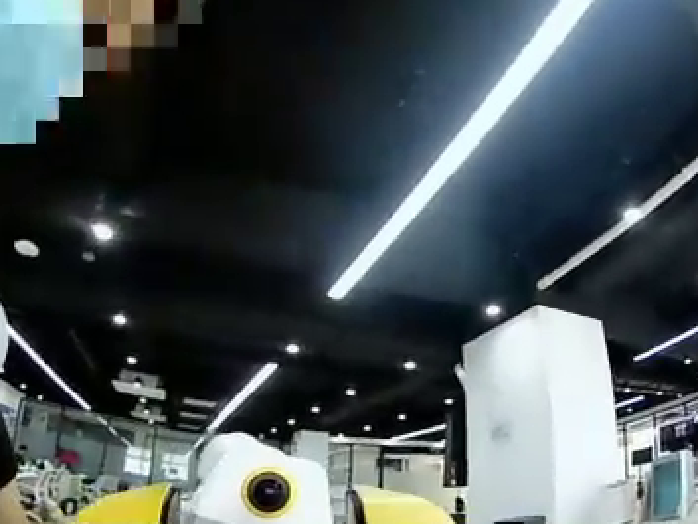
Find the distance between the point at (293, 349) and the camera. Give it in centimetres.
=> approximately 402 cm
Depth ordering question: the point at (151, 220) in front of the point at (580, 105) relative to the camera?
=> no
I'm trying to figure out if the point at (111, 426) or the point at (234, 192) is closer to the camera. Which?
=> the point at (234, 192)
